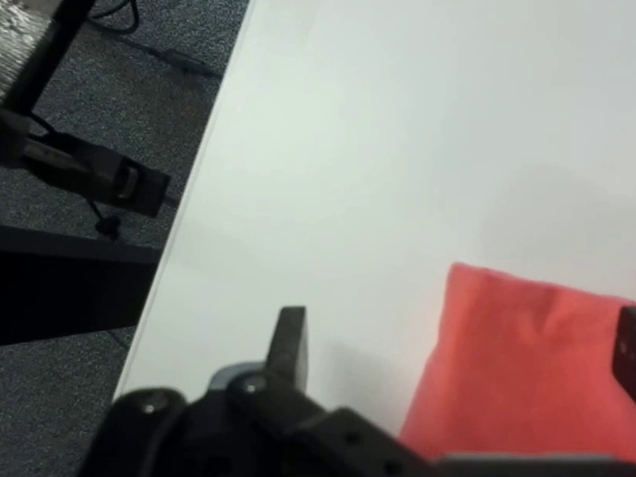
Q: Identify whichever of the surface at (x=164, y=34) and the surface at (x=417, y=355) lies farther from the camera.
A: the surface at (x=164, y=34)
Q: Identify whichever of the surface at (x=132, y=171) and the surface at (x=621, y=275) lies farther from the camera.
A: the surface at (x=132, y=171)
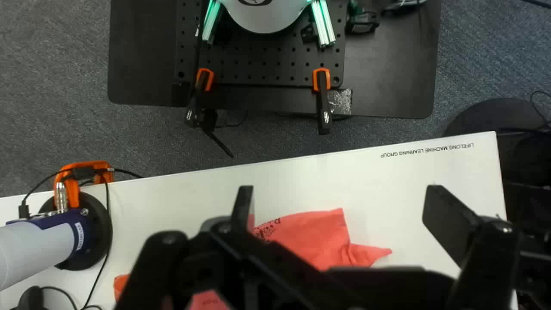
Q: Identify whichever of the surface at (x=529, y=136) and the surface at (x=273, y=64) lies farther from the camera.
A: the surface at (x=529, y=136)
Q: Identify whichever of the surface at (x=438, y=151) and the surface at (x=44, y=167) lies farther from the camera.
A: the surface at (x=44, y=167)
